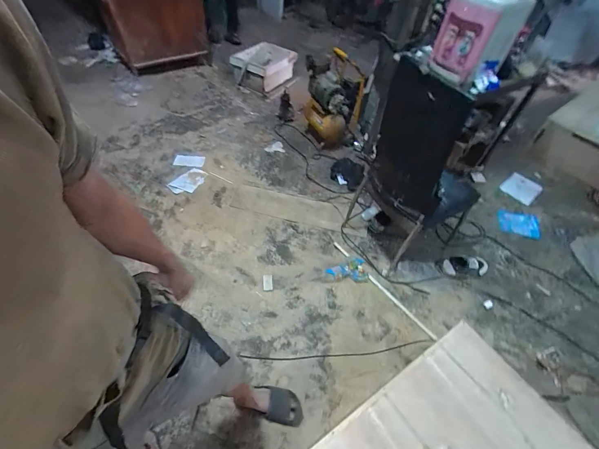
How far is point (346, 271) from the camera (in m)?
1.546
